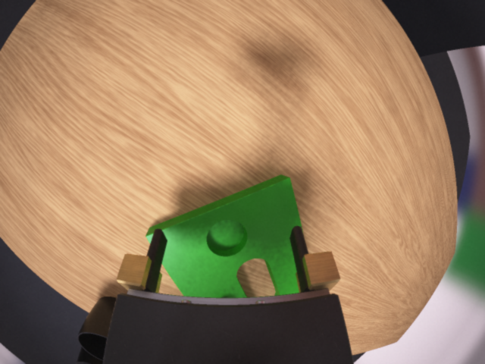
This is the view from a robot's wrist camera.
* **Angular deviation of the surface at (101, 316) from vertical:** 4°
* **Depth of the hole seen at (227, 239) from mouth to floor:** 0.011 meters
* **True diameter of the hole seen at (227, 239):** 0.035 meters
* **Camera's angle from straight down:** 18°
